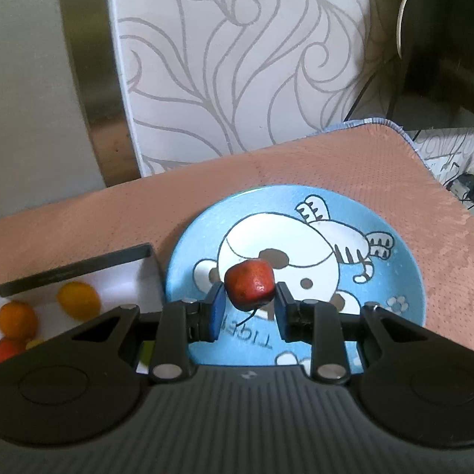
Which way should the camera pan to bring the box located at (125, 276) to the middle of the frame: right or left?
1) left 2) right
1) left
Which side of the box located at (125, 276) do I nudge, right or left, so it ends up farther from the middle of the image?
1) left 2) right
2) right
